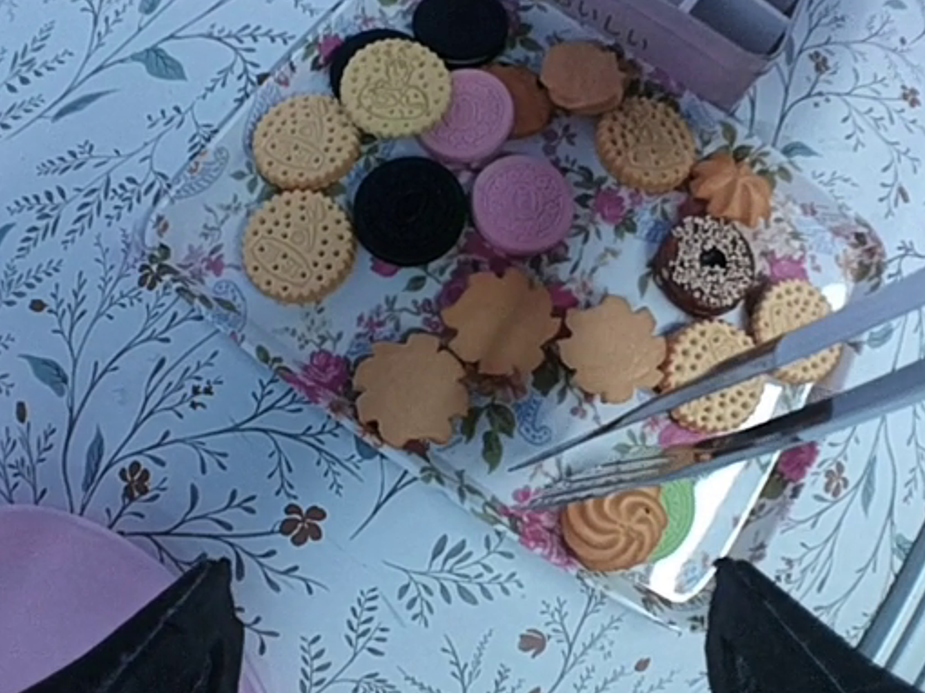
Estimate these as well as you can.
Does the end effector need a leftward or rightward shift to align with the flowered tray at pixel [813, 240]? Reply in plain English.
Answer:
With the gripper as reference, the flowered tray at pixel [813, 240] sits to the right.
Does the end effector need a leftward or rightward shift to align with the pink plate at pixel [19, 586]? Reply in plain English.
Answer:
With the gripper as reference, the pink plate at pixel [19, 586] sits to the left.
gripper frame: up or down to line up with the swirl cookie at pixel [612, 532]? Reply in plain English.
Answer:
In the gripper's frame, the vertical direction toward the swirl cookie at pixel [612, 532] is down.
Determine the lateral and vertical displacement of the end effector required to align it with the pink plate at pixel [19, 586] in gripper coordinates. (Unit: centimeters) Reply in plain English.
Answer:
To center the pink plate at pixel [19, 586] on the tool axis, the gripper moves 19.9 cm to the left and 11.7 cm down.
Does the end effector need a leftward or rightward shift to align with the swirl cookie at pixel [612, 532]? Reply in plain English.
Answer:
With the gripper as reference, the swirl cookie at pixel [612, 532] sits to the right.
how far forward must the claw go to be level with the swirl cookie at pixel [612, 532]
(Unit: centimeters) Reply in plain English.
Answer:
Counting only the direction the gripper points, the swirl cookie at pixel [612, 532] is ahead of the jaw tips by 9.2 cm.
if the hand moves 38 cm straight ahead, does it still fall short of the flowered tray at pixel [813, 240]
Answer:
no
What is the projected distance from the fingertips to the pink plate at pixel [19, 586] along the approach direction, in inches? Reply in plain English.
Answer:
Counting only the direction the gripper points, the pink plate at pixel [19, 586] is ahead of the jaw tips by 2.4 in.
